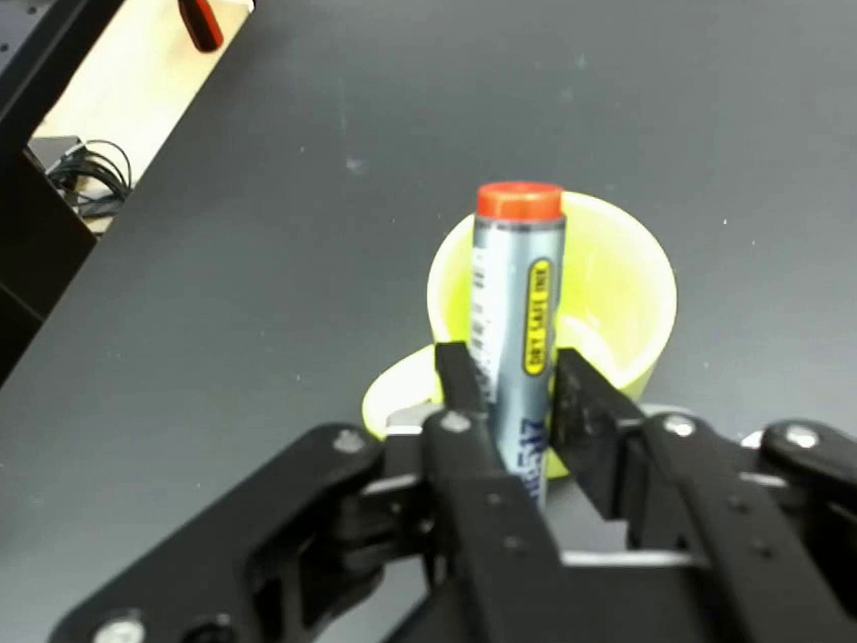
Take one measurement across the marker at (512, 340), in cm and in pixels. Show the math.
Actual span ~ 1.7 cm
Opposite edges: (470, 337), (554, 344)
Span in the image = sqrt((554 - 470)**2 + (344 - 337)**2) = 84 px
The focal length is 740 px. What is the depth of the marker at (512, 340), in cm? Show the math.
Distance = focal length * actual span / span in the image = 740 * 1.7 / 84 = 15.0 cm
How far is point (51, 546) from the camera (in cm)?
34.2
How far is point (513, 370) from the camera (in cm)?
15.2
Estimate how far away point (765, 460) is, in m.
0.118
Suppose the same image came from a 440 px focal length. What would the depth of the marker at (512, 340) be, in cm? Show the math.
Distance = focal length * actual span / span in the image = 440 * 1.7 / 84 = 8.9 cm
